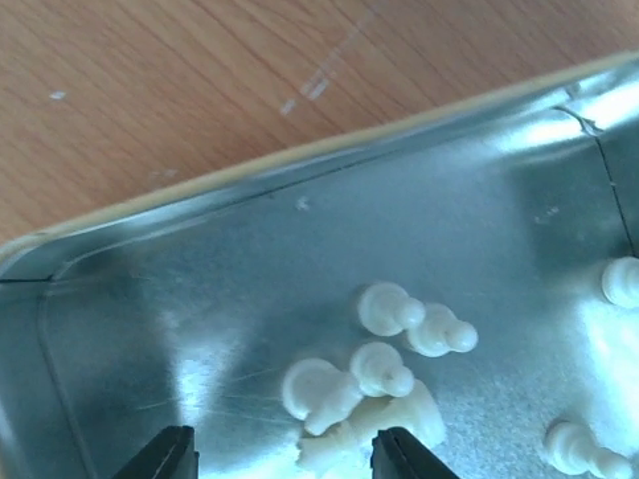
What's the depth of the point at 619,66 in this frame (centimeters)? 12.5 cm
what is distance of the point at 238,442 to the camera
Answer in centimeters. 14.4 cm
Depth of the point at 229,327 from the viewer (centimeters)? 14.6 cm
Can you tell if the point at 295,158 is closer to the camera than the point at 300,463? Yes
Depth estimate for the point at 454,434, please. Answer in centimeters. 16.0 cm
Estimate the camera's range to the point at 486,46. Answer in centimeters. 17.6 cm
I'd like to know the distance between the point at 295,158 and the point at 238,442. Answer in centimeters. 8.8 cm
